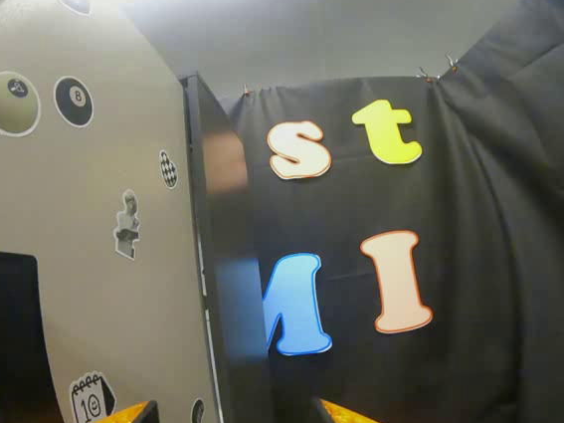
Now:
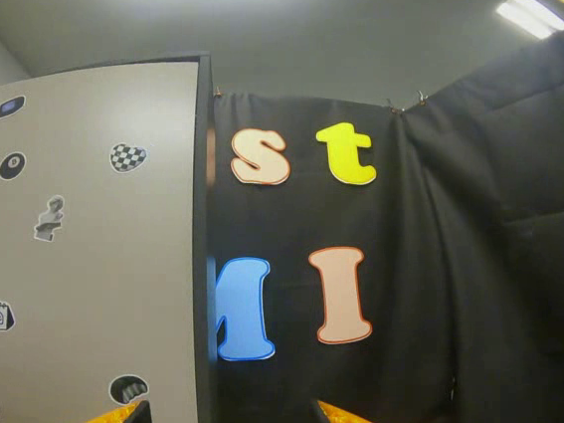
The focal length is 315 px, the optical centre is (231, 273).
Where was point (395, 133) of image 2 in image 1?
[435, 103]
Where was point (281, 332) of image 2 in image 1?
[337, 325]
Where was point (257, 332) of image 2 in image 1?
[313, 326]
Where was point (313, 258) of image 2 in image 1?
[365, 246]
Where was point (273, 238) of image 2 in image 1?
[321, 231]
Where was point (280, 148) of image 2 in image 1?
[317, 138]
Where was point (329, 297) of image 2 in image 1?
[385, 285]
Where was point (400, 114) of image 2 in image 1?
[436, 82]
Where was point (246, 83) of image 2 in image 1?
[274, 75]
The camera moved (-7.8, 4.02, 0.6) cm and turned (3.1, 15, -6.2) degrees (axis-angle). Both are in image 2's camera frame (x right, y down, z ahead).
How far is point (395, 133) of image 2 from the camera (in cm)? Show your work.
Match in image 1: (435, 103)
Lens distortion: too large to triangulate
Depth ≈ 93.2 cm
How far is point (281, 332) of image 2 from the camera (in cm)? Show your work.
Match in image 1: (337, 325)
Lens distortion: too large to triangulate
Depth ≈ 81.6 cm
